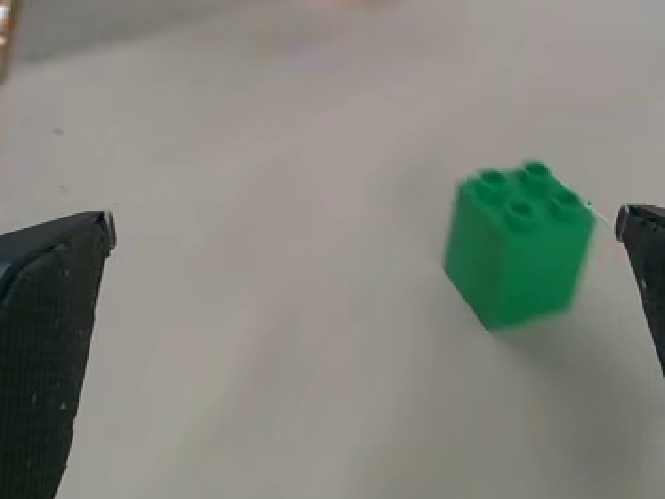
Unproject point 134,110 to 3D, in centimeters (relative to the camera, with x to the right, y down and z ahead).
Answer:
(-9.0, -6.4, 33.3)

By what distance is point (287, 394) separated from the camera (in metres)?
0.219

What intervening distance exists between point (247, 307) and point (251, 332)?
1.1 cm

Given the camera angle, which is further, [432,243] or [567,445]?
[432,243]

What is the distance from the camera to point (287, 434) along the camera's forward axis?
0.685 feet

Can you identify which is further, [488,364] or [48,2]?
[48,2]

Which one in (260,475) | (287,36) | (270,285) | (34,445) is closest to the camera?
(34,445)

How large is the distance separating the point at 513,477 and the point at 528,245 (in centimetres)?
6.5

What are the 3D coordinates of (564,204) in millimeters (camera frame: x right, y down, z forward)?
(72, -14, 232)

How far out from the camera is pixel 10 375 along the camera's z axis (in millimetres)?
71

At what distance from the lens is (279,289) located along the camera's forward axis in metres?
0.251

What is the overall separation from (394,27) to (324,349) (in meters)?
0.241

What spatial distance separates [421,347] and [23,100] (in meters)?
0.220

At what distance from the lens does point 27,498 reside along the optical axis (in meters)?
0.075

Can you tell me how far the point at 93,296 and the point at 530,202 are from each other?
15.8cm

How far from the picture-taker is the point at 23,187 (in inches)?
11.27

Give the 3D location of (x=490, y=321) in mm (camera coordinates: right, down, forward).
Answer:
(50, 22, 239)

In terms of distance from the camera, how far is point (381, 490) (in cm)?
19.7

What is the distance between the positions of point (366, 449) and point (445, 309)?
0.060 m

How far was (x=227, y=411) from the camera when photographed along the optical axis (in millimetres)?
213

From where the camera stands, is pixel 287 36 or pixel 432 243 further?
pixel 287 36

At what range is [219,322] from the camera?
0.238m

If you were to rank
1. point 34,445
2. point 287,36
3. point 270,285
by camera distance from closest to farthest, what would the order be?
1. point 34,445
2. point 270,285
3. point 287,36
